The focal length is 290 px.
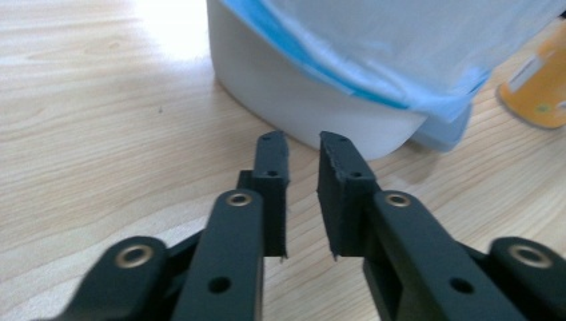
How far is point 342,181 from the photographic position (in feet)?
0.274

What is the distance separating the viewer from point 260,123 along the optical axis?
225 mm

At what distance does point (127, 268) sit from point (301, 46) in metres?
0.113

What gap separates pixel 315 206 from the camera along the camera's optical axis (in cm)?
19.1

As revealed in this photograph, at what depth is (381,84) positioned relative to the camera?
138 millimetres

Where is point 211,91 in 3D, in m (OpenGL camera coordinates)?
(-0.058, 0.056, -0.235)

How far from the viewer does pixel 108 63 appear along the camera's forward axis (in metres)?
0.234

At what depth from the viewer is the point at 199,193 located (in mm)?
183

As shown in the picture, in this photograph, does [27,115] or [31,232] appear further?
[27,115]

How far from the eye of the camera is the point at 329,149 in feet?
0.334

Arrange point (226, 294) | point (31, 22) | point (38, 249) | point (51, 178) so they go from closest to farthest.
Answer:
point (226, 294) → point (38, 249) → point (51, 178) → point (31, 22)

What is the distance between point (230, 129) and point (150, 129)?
5.6cm

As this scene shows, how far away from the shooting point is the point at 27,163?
0.570 ft

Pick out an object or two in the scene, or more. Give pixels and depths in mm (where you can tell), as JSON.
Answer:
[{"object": "big white round bin", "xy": [314, 100], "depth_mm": 177}, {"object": "yellow tube-shaped can", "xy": [541, 86], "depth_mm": 262}, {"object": "see-through blue-edged bag", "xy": [401, 46]}]

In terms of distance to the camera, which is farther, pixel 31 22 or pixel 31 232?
pixel 31 22

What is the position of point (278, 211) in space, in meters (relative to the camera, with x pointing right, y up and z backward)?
(-0.001, -0.015, -0.085)

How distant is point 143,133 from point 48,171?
0.058 meters

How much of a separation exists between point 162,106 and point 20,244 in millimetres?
117
